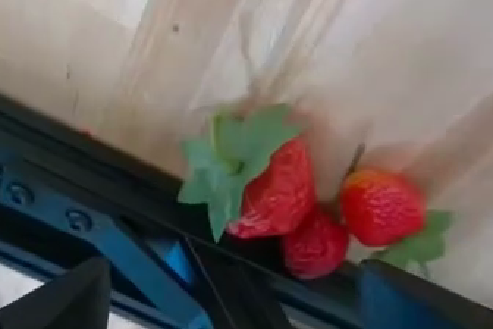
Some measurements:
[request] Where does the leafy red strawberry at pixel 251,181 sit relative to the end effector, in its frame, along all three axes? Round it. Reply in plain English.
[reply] Approximately 1 centimeter right, 1 centimeter up and 3 centimeters forward.
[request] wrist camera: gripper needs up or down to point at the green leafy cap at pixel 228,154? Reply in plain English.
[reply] It has to go up to point at the green leafy cap at pixel 228,154.
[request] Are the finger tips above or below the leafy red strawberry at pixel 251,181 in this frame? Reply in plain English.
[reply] In the frame, the finger tips are below the leafy red strawberry at pixel 251,181.
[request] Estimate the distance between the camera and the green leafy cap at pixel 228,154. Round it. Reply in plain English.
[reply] Roughly 13 centimeters from the viewpoint.
